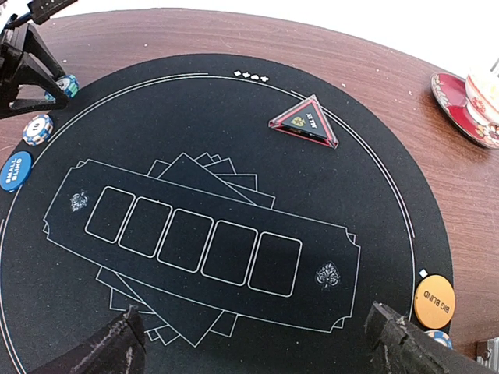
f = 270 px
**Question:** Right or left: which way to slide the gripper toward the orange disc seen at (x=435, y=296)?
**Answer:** Right

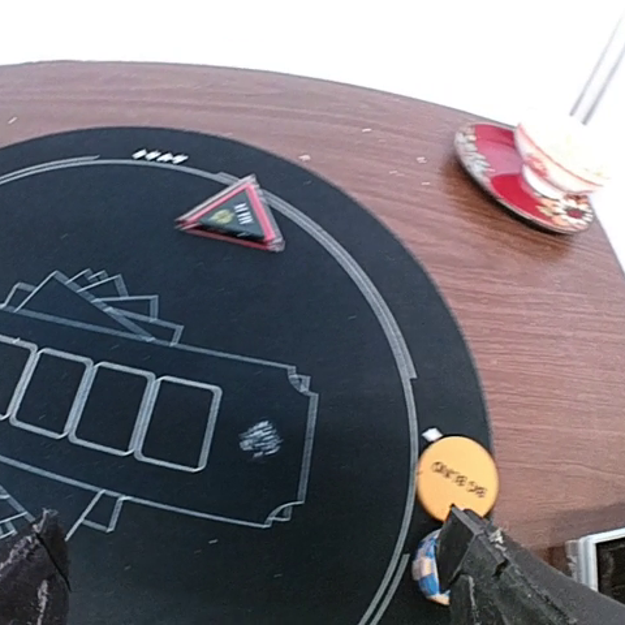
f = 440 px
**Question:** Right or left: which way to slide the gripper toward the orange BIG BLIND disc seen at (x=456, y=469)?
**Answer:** Right

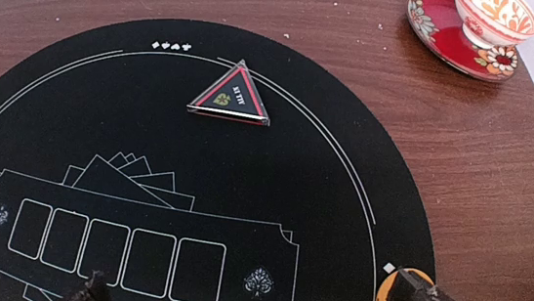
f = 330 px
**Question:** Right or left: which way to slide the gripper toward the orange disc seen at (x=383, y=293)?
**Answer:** Right

